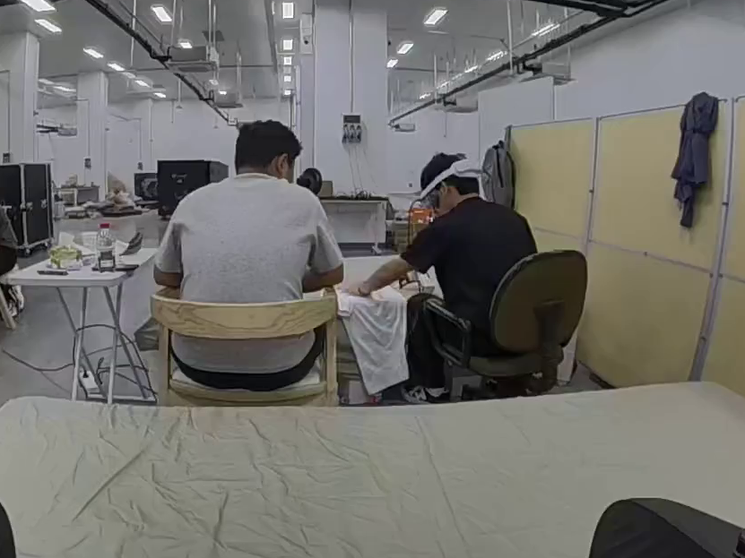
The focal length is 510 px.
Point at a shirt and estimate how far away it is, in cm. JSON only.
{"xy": [476, 242], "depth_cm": 179.6}
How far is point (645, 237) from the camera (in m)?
2.004
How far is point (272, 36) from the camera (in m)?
7.371
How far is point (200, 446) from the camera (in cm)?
100.1
